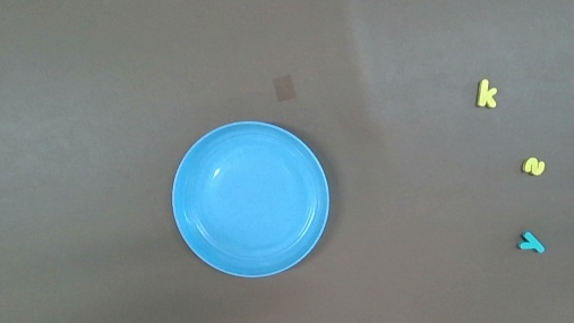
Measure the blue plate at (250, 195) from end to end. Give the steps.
Real size ~ 19.8 cm
Edges: (250, 121), (250, 277)
Size in pixels = 277 - 121 = 156 px
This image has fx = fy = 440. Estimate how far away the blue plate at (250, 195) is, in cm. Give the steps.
Depth = focal length * real size / size in pixels = 440 * 19.8 / 156 = 55.8 cm
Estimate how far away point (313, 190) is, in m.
0.565
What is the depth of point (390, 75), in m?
0.559
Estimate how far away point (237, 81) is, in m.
0.559
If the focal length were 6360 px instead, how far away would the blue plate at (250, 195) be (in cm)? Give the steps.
Depth = focal length * real size / size in pixels = 6360 * 19.8 / 156 = 807.2 cm
